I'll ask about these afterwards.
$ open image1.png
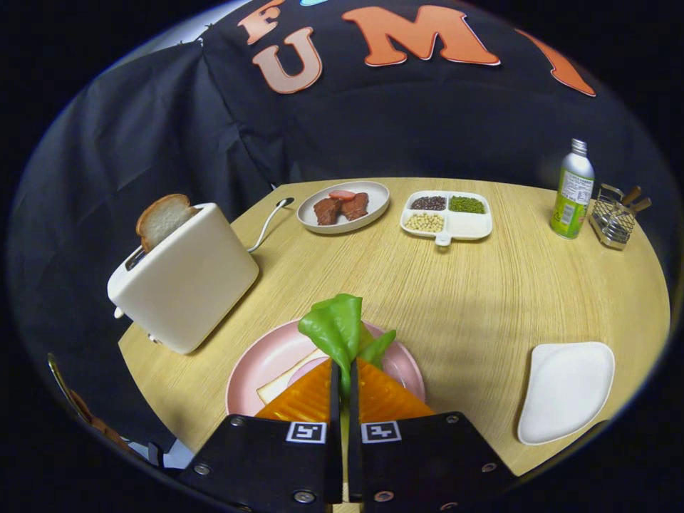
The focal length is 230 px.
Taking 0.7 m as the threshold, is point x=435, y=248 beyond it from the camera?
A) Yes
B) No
B) No
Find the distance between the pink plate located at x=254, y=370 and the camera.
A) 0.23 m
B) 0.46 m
A) 0.23 m
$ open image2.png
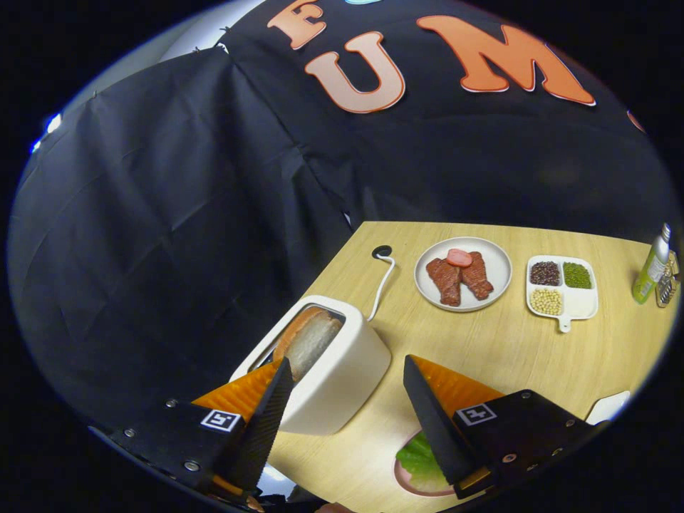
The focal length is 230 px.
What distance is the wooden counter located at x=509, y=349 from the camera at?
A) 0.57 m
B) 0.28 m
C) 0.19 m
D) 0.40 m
B) 0.28 m
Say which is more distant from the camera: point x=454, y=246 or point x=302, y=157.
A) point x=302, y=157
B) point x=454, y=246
A) point x=302, y=157
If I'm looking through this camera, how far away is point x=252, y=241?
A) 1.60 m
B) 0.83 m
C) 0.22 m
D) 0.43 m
B) 0.83 m
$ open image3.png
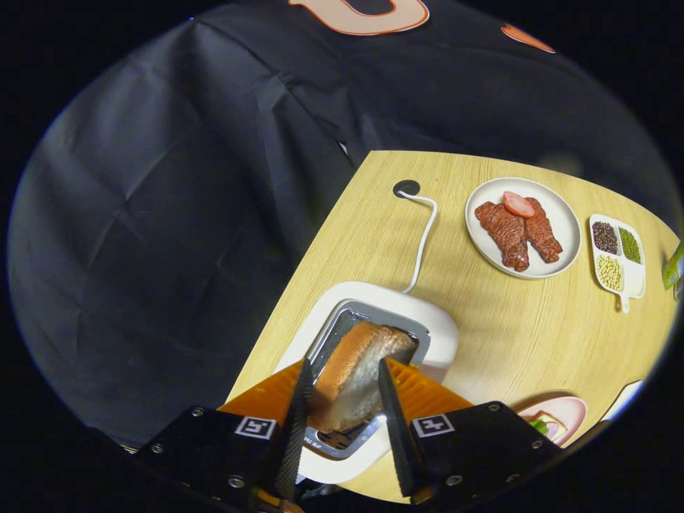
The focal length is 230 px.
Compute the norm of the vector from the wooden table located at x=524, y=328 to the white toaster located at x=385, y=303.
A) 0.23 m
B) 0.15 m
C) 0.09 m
A) 0.23 m
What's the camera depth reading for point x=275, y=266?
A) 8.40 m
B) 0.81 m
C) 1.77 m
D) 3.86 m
B) 0.81 m
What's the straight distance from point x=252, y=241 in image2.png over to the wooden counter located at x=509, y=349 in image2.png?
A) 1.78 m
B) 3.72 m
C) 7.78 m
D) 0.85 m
D) 0.85 m
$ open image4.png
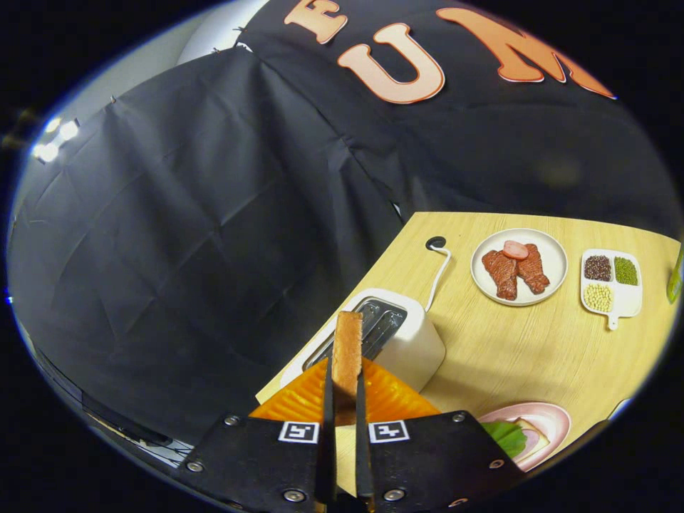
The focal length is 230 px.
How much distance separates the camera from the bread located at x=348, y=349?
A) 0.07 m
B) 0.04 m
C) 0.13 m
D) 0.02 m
C) 0.13 m
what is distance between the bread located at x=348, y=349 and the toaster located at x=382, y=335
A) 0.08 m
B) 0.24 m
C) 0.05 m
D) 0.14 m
D) 0.14 m
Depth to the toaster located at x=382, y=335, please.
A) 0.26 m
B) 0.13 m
A) 0.26 m
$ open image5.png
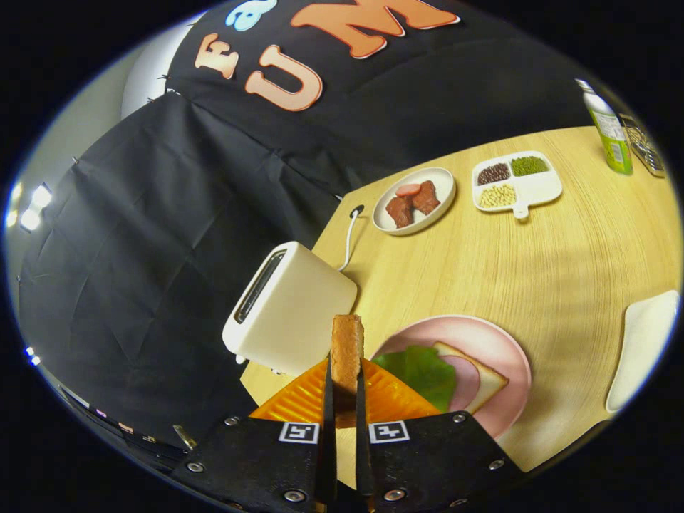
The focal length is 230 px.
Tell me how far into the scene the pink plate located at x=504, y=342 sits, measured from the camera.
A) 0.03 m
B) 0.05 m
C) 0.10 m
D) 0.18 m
D) 0.18 m
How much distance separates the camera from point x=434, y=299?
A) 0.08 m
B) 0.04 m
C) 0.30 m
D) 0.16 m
C) 0.30 m
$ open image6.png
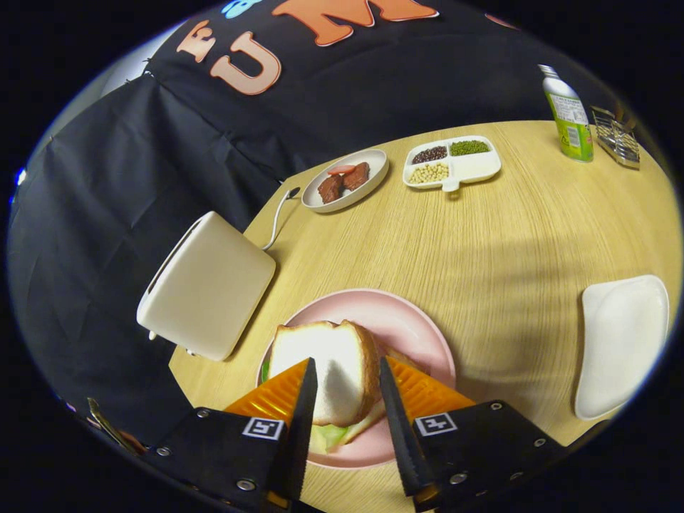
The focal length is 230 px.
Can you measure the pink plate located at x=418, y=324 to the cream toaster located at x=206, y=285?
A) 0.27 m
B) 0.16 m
A) 0.27 m
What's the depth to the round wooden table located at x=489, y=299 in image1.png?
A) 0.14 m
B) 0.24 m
B) 0.24 m
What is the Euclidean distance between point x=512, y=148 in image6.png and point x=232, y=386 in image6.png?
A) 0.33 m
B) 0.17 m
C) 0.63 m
C) 0.63 m
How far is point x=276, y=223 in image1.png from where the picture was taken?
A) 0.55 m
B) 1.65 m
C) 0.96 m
A) 0.55 m
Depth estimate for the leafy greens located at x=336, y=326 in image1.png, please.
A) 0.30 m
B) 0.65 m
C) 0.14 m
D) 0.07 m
C) 0.14 m
